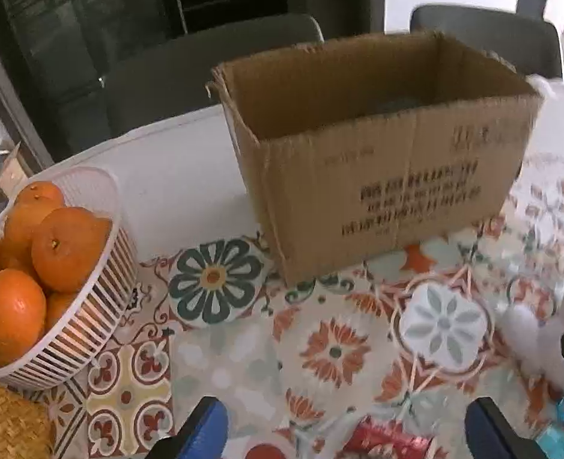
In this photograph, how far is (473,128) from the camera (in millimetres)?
232

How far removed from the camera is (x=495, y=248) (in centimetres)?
31.3

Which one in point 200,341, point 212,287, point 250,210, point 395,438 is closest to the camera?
point 395,438

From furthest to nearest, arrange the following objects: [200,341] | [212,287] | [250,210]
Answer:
[250,210] > [212,287] > [200,341]

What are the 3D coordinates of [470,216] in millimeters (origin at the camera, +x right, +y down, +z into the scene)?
(175, -17, 317)

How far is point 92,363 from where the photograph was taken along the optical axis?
30.4 cm

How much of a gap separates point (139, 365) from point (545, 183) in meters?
0.482

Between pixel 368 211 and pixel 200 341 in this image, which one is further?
pixel 200 341

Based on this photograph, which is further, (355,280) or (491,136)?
(355,280)

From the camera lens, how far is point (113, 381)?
0.945ft

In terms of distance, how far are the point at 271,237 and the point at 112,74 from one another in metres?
0.474

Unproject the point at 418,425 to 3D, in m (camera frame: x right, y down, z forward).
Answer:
(0.096, 0.138, 0.223)

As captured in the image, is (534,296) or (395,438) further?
(534,296)

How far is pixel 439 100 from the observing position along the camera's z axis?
0.372 metres

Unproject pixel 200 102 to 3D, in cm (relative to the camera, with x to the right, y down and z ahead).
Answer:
(-13.8, -21.0, 57.4)

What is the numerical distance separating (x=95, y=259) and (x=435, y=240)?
0.304 meters

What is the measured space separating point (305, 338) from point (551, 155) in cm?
41.1

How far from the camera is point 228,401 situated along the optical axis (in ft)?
0.856

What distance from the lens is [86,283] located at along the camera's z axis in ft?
0.869

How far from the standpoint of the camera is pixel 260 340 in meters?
0.291

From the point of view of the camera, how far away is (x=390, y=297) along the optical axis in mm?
296

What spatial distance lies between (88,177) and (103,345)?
19.7 centimetres

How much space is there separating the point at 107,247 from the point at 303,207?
0.549ft
